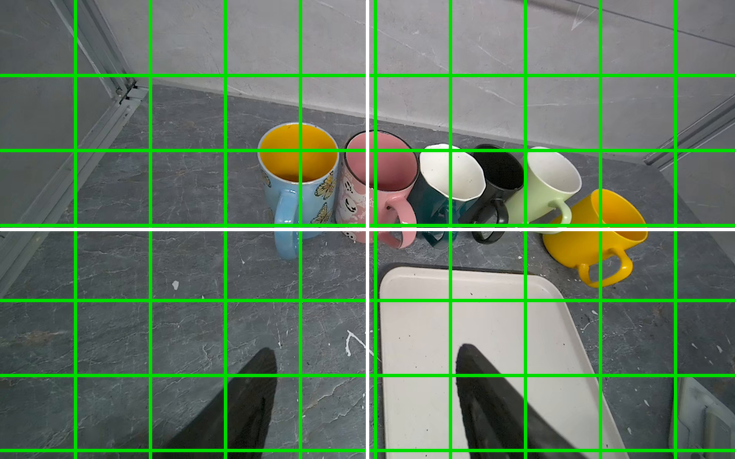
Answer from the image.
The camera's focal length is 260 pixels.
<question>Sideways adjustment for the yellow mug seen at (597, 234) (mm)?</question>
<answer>Right: 313 mm</answer>
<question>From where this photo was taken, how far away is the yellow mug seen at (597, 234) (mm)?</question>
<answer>346 mm</answer>
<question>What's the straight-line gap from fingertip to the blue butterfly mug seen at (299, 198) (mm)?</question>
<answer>191 mm</answer>
